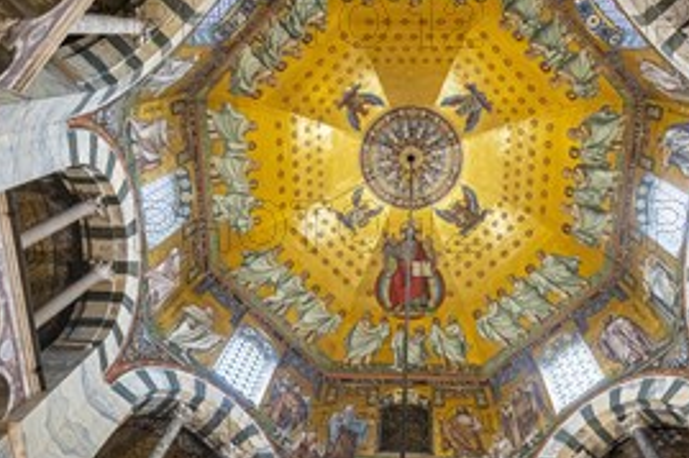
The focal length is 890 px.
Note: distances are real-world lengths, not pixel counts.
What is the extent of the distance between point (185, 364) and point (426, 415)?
13.0 feet

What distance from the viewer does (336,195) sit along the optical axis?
14.8m

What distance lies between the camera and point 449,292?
14670 millimetres

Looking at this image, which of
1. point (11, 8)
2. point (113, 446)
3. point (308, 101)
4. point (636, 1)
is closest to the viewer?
point (11, 8)

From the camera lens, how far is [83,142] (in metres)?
10.3

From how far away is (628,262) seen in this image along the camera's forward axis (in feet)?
42.2

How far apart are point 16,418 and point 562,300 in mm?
8284

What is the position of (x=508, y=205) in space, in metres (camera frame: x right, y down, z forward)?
(2.68, -0.36, 14.43)

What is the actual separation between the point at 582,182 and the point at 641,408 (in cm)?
375

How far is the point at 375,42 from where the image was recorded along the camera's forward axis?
14.0 meters

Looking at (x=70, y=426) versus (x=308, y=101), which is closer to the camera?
(x=70, y=426)

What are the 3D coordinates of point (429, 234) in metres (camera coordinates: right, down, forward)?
(1.43, 0.10, 14.92)

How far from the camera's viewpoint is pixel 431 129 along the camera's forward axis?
572 inches

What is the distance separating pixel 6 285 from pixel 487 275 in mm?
7944

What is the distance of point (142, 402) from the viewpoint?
37.0 feet

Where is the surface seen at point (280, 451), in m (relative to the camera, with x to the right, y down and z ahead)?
(-0.89, 3.14, 12.31)

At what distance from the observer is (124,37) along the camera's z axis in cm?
979

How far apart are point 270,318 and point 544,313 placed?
171 inches

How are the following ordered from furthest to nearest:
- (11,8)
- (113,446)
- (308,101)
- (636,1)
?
(308,101)
(113,446)
(636,1)
(11,8)

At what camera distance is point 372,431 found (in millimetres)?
13495

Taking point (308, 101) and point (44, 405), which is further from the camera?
point (308, 101)

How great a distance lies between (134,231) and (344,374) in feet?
14.3
